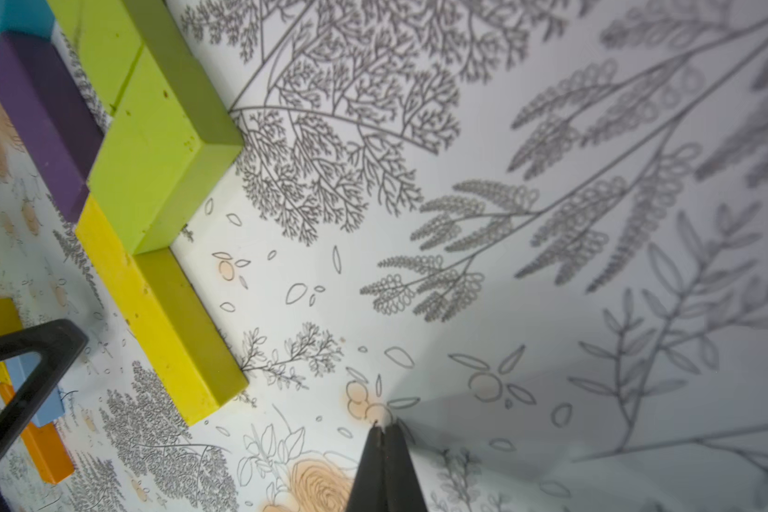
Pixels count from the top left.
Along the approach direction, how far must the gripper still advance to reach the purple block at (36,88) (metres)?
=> 0.067 metres.
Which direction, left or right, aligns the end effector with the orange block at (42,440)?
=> Pretty sure it's left.
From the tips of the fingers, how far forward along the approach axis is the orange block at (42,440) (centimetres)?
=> About 10.6 centimetres along the axis.
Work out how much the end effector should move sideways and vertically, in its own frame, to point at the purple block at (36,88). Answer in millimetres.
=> The gripper should go 129 millimetres to the left and 90 millimetres up.
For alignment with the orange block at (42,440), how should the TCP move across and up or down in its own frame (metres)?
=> The in-plane displacement from the gripper axis to the orange block at (42,440) amounts to 0.281 metres to the left and 0.148 metres down.
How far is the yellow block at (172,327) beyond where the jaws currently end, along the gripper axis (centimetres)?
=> About 2.9 centimetres.
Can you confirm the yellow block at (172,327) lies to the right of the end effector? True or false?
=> false
